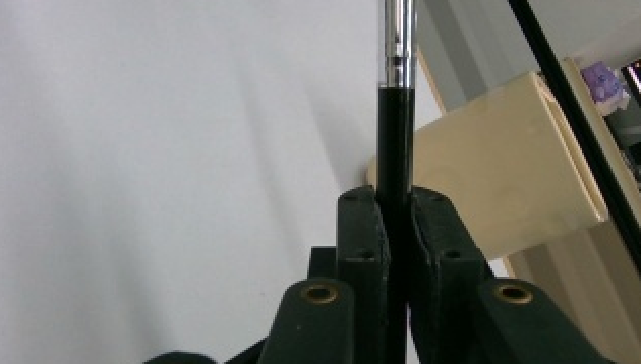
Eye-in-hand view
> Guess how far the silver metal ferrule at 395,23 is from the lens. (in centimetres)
7.8 cm
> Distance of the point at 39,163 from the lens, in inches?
5.1 in
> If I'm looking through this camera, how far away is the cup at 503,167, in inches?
8.1 in
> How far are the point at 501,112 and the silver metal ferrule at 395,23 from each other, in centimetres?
15.2 cm
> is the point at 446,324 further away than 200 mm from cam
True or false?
false
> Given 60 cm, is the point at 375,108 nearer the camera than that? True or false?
true
